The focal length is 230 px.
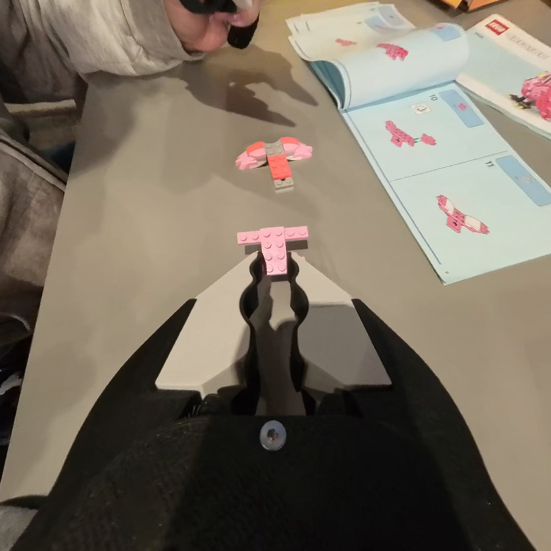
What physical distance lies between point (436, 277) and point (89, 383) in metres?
0.245

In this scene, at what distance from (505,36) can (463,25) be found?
51 millimetres

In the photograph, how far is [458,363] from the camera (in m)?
0.144

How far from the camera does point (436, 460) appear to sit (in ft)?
0.161

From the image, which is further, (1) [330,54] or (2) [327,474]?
(1) [330,54]

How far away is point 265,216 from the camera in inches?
7.52

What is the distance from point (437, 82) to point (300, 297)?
28.7 cm

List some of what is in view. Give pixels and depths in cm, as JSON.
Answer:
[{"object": "pink T-shaped brick assembly", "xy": [273, 241], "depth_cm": 15.4}, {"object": "red-and-pink assembly", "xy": [275, 158], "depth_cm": 20.2}, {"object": "instruction booklet", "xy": [447, 167], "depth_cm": 20.2}]

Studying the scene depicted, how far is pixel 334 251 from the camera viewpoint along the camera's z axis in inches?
6.96

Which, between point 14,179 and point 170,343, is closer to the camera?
point 170,343

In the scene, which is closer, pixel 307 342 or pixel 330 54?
pixel 307 342

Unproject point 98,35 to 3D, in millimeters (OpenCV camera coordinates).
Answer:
(-185, -252, 243)

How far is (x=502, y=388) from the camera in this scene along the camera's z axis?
13.8cm

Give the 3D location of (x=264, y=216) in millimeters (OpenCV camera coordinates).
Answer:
(-9, -48, 191)

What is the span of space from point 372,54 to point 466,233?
186mm

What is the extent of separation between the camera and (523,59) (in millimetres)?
252

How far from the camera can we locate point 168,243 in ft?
0.606

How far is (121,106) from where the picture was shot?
252mm
